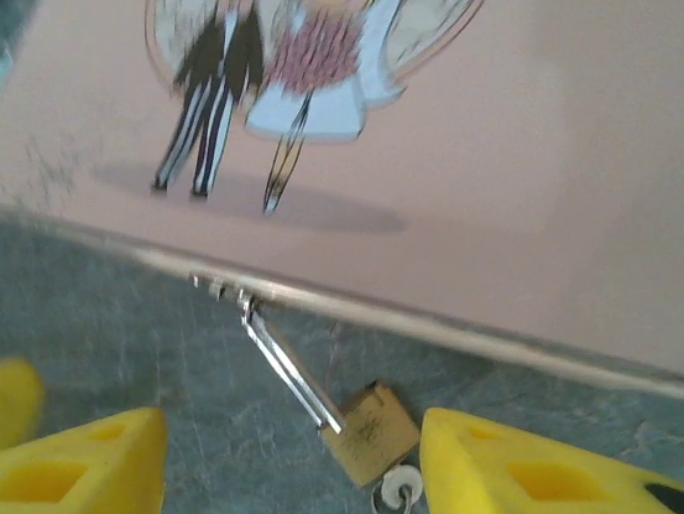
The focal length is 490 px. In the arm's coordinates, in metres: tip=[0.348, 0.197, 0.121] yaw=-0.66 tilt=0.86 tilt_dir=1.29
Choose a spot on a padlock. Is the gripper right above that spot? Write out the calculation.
Padlock: pixel (367, 432)
Where the gripper would land: (391, 424)
Offset right in the picture ≈ -0.008 m
Offset up in the picture ≈ -0.003 m
Picture right, in the arm's axes = (cos(yaw), sin(yaw)) = (cos(-0.66), sin(-0.66)) = (0.790, -0.613)
Picture up, in the arm's axes = (-sin(yaw), cos(yaw)) = (0.613, 0.790)
Move = offset right · picture right + offset up · picture up = -0.008 · (0.790, -0.613) + (-0.003) · (0.613, 0.790) = (-0.008, 0.003) m
Goal = tip + move = (0.348, 0.197) + (-0.008, 0.003) = (0.340, 0.200) m
Length of the move = √((-0.008)² + 0.003²) = 0.009 m
Lined up (within 0.02 m)? 0.009 < 0.02, so yes
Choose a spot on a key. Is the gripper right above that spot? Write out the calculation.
Key: pixel (395, 493)
Where the gripper would land: (391, 424)
Offset right in the picture ≈ -0.003 m
Offset up in the picture ≈ -0.024 m
Picture right, in the arm's axes = (cos(yaw), sin(yaw)) = (cos(-0.66), sin(-0.66)) = (0.790, -0.613)
Picture up, in the arm's axes = (-sin(yaw), cos(yaw)) = (0.613, 0.790)
Move = offset right · picture right + offset up · picture up = -0.003 · (0.790, -0.613) + (-0.024) · (0.613, 0.790) = (-0.017, -0.017) m
Goal = tip + move = (0.348, 0.197) + (-0.017, -0.017) = (0.331, 0.180) m
Length of the move = √((-0.017)² + (-0.017)²) = 0.024 m
Lined up (within 0.02 m)? 0.024 ≥ 0.02, so no
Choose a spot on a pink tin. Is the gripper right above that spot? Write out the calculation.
Pink tin: pixel (511, 143)
Where the gripper would land: (391, 424)
Offset right in the picture ≈ 0.046 m
Offset up in the picture ≈ 0.063 m
Picture right, in the arm's axes = (cos(yaw), sin(yaw)) = (cos(-0.66), sin(-0.66)) = (0.790, -0.613)
Picture up, in the arm's axes = (-sin(yaw), cos(yaw)) = (0.613, 0.790)
Move = offset right · picture right + offset up · picture up = 0.046 · (0.790, -0.613) + 0.063 · (0.613, 0.790) = (0.075, 0.022) m
Goal = tip + move = (0.348, 0.197) + (0.075, 0.022) = (0.423, 0.219) m
Length of the move = √(0.075² + 0.022²) = 0.078 m
Lined up (within 0.02 m)? 0.078 ≥ 0.02, so no
